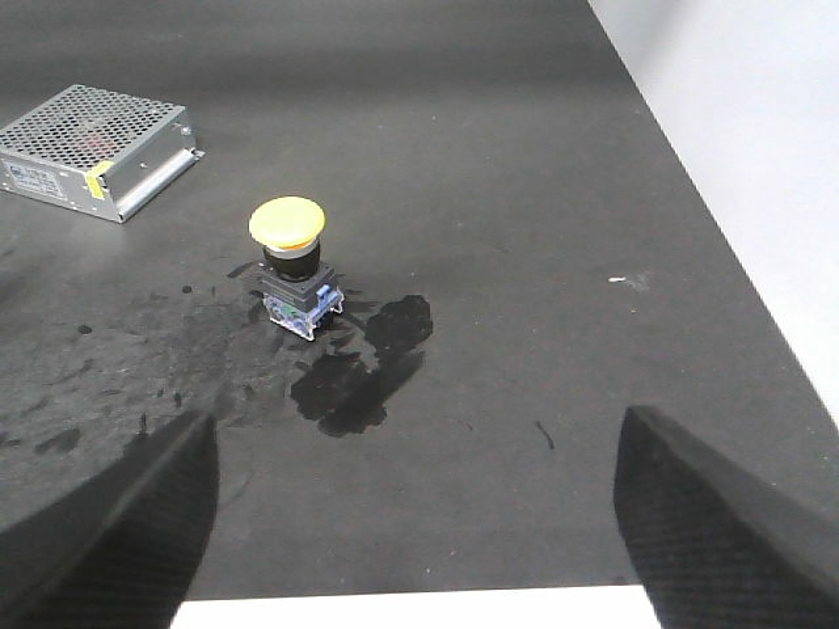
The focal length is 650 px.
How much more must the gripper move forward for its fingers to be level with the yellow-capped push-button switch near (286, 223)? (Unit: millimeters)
Approximately 232 millimeters.

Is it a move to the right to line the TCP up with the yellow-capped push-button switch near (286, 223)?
no

